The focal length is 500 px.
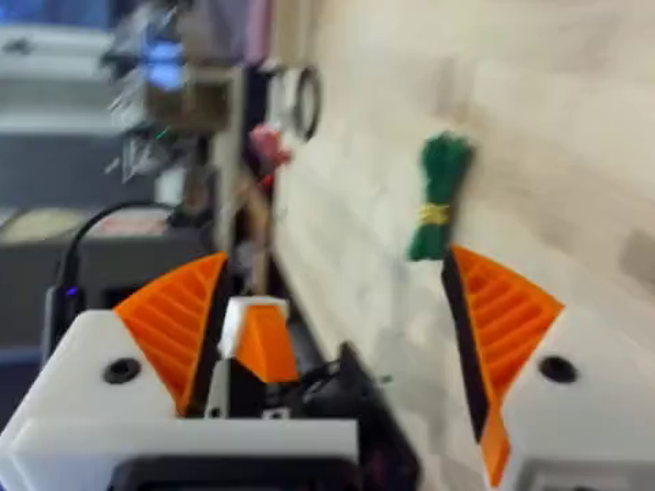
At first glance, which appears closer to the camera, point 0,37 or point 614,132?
point 614,132

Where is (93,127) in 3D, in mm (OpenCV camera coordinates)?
(-2222, -1123, 4701)

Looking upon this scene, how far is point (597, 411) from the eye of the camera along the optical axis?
0.146 m

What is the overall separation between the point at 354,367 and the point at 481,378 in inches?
16.42

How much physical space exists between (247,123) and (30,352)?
225.1 cm

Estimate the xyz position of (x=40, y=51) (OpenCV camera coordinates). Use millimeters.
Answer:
(-2634, -1786, 4521)

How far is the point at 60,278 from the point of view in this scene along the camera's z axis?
1.287ft

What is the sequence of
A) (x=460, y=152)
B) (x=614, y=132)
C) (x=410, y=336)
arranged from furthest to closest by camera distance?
(x=410, y=336) → (x=460, y=152) → (x=614, y=132)

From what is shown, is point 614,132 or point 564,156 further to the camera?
point 564,156

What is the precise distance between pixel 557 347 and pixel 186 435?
0.404 ft

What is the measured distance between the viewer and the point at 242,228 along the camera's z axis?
178.9 centimetres

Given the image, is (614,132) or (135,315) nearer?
(135,315)

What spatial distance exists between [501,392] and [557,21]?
0.743ft

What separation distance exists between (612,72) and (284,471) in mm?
252

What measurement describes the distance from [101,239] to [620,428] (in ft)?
10.123

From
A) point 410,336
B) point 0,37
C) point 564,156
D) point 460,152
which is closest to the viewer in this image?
point 564,156

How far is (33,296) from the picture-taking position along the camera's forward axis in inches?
121.50

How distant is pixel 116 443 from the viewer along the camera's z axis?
0.343 ft

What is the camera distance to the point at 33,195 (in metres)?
4.428

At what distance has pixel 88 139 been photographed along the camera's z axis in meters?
4.668

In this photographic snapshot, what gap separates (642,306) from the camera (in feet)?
0.791

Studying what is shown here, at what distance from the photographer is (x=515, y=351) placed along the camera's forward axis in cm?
17.4

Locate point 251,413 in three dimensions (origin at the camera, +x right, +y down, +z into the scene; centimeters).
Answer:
(-5.6, 12.5, 37.3)
